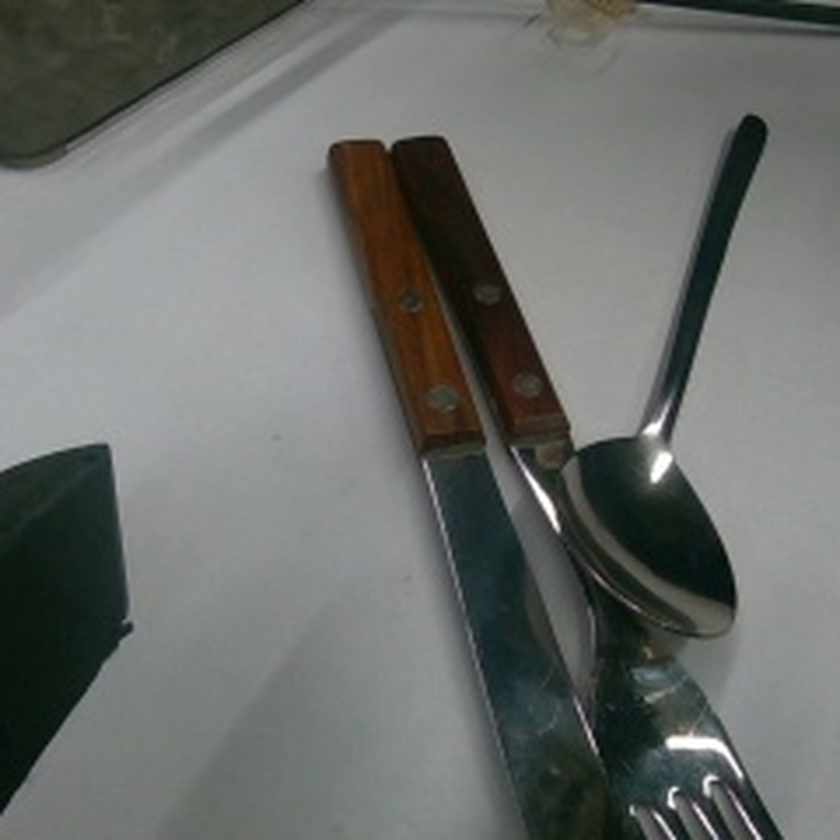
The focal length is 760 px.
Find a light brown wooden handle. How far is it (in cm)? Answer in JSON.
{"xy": [425, 362], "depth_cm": 15.5}
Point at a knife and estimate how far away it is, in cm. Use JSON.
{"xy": [558, 778], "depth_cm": 11.3}
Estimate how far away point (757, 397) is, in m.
0.17
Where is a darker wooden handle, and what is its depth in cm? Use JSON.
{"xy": [456, 236], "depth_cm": 17.9}
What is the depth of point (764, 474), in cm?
15.8
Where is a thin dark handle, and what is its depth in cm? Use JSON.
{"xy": [747, 141], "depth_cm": 22.5}
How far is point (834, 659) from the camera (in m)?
0.14
